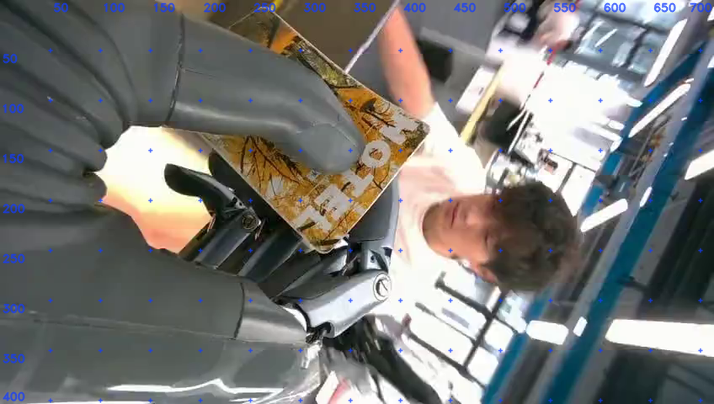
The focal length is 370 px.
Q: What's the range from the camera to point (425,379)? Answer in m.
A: 1.78 meters
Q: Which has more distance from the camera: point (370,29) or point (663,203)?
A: Point (663,203)
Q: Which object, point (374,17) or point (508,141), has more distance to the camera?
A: Point (508,141)
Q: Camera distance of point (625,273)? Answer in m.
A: 3.53 meters
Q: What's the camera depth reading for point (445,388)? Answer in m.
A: 1.82 meters
